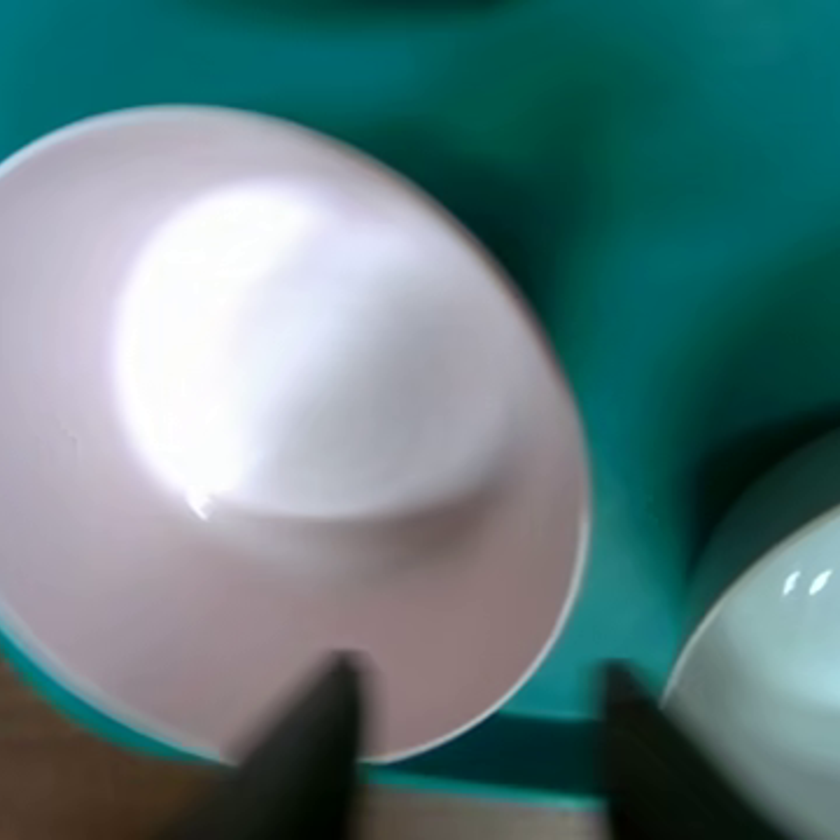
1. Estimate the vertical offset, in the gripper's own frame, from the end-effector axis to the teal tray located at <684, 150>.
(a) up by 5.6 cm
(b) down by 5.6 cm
a
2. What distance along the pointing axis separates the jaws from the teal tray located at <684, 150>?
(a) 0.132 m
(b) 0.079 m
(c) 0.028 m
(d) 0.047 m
b
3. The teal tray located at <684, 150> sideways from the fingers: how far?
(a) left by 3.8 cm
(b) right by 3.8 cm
b
